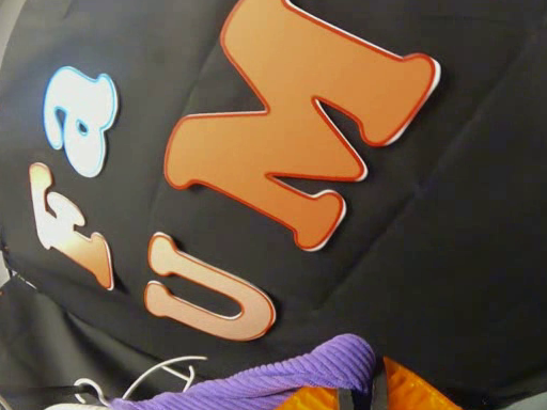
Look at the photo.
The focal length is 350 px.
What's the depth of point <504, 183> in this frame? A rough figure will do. about 40 cm
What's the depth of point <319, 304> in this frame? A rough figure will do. about 60 cm
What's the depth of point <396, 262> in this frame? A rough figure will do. about 51 cm
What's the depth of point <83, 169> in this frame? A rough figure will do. about 64 cm
